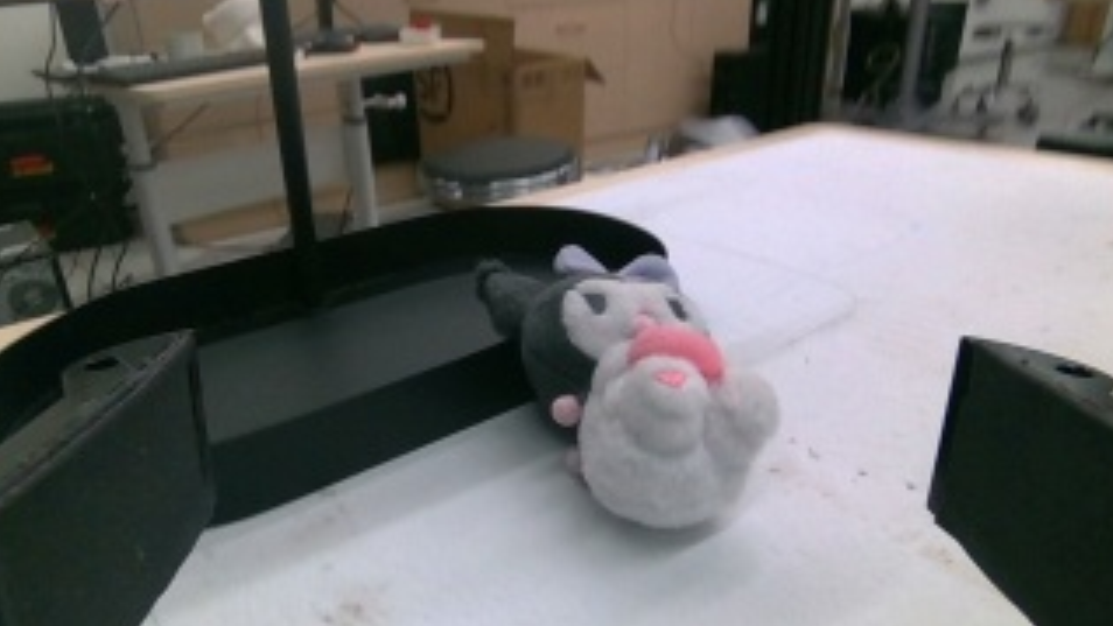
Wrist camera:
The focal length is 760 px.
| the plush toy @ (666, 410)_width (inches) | 2.1 |
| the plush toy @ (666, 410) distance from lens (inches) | 7.7 |
